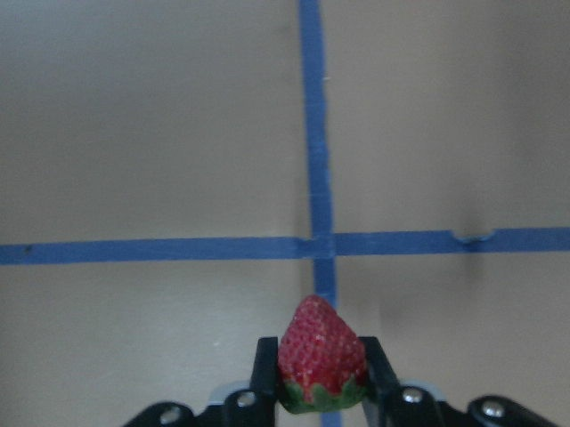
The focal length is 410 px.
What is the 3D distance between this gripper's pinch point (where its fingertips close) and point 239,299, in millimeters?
45

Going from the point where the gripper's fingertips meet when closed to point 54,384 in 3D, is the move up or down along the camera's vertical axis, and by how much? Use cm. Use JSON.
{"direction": "down", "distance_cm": 2.4}

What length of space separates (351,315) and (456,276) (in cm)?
4.7

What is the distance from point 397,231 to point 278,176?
2.18 inches

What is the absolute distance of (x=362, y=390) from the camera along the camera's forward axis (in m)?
0.13

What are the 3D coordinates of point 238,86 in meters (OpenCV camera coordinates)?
(-0.020, -0.054, 0.175)

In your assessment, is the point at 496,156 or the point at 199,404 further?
the point at 199,404

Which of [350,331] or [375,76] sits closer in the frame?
[350,331]

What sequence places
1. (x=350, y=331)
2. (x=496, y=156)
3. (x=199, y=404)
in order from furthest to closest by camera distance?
(x=199, y=404) → (x=496, y=156) → (x=350, y=331)

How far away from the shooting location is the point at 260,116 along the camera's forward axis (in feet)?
0.57

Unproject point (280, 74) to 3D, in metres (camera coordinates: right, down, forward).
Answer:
(-0.003, -0.059, 0.173)

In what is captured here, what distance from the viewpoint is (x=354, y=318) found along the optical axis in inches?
7.06

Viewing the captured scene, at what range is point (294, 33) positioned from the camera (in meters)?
0.17

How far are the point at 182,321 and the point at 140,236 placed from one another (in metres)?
0.04

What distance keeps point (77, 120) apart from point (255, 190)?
86mm

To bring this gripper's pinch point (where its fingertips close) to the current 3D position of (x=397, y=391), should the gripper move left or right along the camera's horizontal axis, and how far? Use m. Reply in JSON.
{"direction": "right", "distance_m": 0.019}

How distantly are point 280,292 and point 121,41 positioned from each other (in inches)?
5.09

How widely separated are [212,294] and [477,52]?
0.15 m

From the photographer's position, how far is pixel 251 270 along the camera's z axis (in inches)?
7.17

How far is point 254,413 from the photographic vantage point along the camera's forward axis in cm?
10.7

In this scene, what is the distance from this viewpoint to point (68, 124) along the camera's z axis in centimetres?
18.5

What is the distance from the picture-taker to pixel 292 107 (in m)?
0.17

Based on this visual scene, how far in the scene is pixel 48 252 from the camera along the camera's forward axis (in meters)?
0.19

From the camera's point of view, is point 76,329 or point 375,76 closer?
point 375,76

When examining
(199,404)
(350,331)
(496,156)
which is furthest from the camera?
(199,404)

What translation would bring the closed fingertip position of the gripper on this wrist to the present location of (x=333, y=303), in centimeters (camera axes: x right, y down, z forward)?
(0.8, -1.9, 1.9)

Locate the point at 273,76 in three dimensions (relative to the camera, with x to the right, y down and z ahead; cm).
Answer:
(-0.5, -5.8, 17.3)
